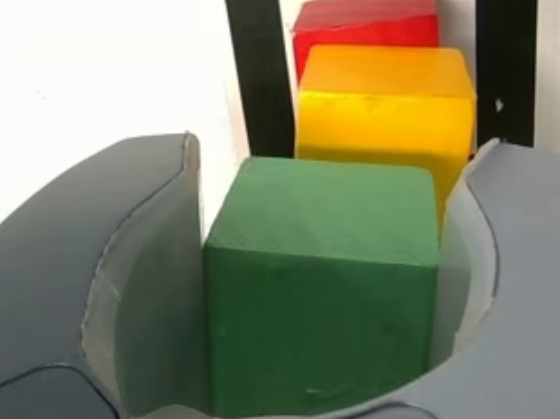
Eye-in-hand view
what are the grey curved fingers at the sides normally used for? gripping and picking things up
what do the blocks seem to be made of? painted wood, by the look of it
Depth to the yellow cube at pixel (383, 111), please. 165 millimetres
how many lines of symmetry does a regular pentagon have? a regular pentagon has five lines of symmetry.
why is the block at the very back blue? the block at the very back is actually red, not blue.
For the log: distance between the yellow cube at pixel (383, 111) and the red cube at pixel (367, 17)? 49 millimetres
